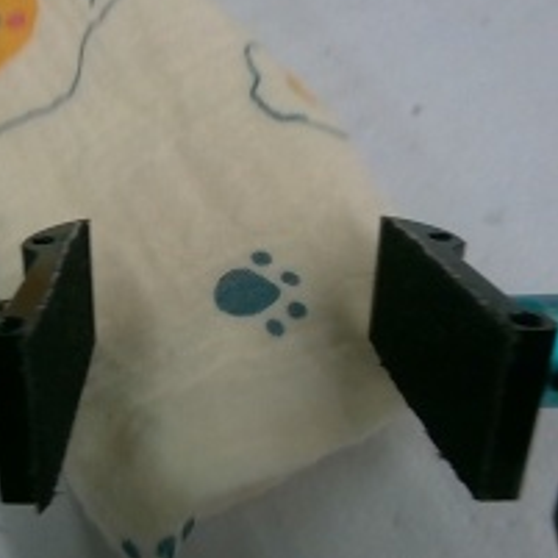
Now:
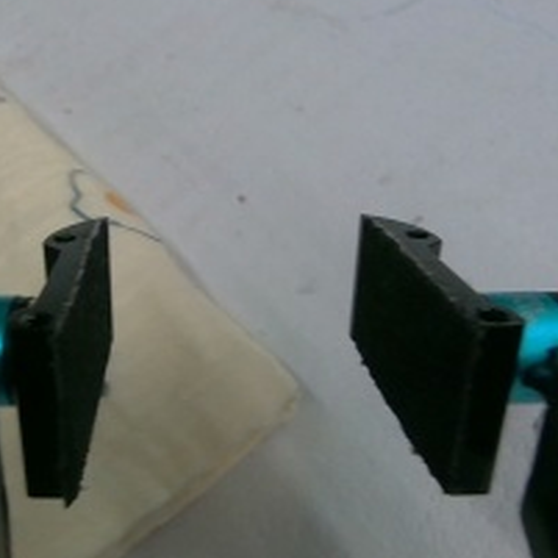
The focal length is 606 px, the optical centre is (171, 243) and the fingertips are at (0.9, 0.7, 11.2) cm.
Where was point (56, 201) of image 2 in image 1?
[232, 83]
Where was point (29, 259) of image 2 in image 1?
[203, 152]
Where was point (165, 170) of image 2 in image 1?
[327, 64]
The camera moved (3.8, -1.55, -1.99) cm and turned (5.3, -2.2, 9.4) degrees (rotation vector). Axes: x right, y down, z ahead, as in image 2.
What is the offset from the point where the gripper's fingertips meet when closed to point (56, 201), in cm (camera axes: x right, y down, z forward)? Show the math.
In image 1: (232, 83)
Lens distortion: small
Corrected for the turn = (232, 83) rotated by (-5.3, 2.2, -9.4) degrees = (232, 131)
Disparity in x = 232 - 56 = 176 px
Pixels from centre = 232 - 171 = 61 px
Depth = (focal length * move right - pixels from centre * move ahead) / disparity = (606 * 3.8 - 61 * (-1.99)) / 176 = (2302.8 - (-121.39)) / 176 = 2424.19 / 176 = 13.8 cm
Right of the camera = (x - centre x) * depth / focal length = (56 - 171) * 13.8 / 606 = -2.6 cm
Down from the camera = (y - centre y) * depth / focal length = (201 - 243) * 13.8 / 606 = -1.0 cm
From the fingertips = (right, down, depth) - fingertips = (-2.6, -1.0, 13.8) - (0.9, 0.7, 11.2) = (-3.5, -1.7, 2.6) cm
Between the fingers? no
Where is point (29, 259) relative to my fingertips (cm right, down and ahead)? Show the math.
In image 1: (203, 152)
Lens distortion: small
Corrected for the turn = (203, 152) rotated by (-5.3, 2.2, -9.4) degrees = (215, 202)
Disparity in x = 215 - 29 = 186 px
Pixels from centre = 215 - 171 = 44 px
Depth = (focal length * move right - pixels from centre * move ahead) / disparity = (606 * 3.8 - 44 * (-1.99)) / 186 = (2302.8 - (-87.56)) / 186 = 2390.36 / 186 = 12.9 cm
Right of the camera = (x - centre x) * depth / focal length = (29 - 171) * 12.9 / 606 = -3.0 cm
Down from the camera = (y - centre y) * depth / focal length = (259 - 243) * 12.9 / 606 = 0.3 cm
From the fingertips = (right, down, depth) - fingertips = (-3.0, 0.3, 12.9) - (0.9, 0.7, 11.2) = (-3.9, -0.4, 1.7) cm
Between the fingers? no
